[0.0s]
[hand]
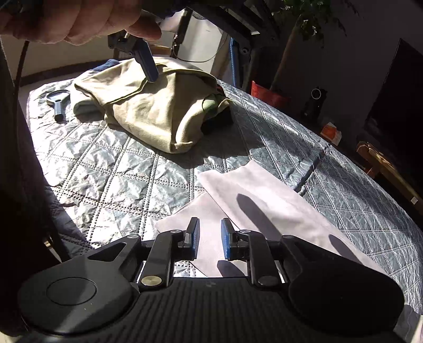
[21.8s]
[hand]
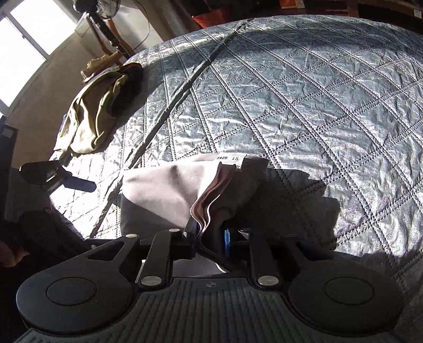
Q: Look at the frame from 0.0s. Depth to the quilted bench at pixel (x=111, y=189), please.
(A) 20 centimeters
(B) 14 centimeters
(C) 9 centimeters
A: A
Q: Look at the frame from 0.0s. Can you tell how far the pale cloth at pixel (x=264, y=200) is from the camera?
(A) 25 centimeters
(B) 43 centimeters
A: A
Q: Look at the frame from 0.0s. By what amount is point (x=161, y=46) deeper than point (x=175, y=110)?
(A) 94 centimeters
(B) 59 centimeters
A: A
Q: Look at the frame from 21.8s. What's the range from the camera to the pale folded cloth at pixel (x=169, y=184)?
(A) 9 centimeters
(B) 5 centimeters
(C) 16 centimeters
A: C
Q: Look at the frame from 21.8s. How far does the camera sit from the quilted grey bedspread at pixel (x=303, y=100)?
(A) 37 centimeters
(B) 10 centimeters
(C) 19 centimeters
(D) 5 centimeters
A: C
